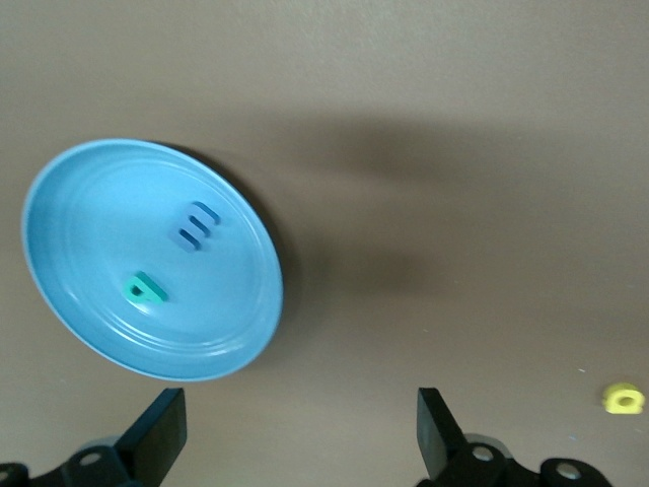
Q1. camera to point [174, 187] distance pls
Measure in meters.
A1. 0.280 m

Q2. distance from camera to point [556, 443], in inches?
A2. 13.5 in

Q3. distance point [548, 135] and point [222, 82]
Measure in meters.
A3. 0.208 m

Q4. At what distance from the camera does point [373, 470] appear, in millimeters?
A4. 383 mm

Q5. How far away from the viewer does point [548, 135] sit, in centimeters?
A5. 24.2 cm

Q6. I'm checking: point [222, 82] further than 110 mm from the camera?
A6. yes

